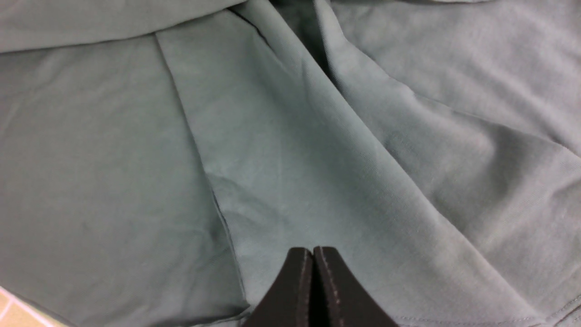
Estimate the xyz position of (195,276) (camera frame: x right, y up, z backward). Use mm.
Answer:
(-60, -61, -239)

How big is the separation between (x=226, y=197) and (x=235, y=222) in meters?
0.02

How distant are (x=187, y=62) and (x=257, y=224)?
0.12 m

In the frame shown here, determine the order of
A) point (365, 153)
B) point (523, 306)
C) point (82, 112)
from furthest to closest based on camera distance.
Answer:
point (82, 112) > point (365, 153) > point (523, 306)

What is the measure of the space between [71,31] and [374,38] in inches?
8.09

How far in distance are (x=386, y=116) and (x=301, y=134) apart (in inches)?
2.00

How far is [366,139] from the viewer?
0.23 metres

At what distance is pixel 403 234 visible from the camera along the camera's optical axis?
0.725ft

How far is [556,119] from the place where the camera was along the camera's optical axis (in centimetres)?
22.9

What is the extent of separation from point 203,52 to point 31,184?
5.51 inches

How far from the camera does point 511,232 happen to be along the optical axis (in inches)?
8.59

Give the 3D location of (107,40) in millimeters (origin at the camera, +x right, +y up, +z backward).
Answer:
(-131, 90, -285)

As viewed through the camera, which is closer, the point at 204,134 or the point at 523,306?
the point at 523,306

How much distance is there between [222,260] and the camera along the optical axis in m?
0.24

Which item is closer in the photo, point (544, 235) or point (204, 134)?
point (544, 235)

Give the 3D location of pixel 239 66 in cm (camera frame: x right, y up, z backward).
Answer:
(-3.8, 6.6, -26.1)

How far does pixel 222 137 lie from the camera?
0.833 feet

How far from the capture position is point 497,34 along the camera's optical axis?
0.24 metres

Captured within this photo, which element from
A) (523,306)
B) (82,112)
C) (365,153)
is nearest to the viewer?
(523,306)

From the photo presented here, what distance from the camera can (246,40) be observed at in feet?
0.87

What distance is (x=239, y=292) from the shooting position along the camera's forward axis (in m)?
0.23
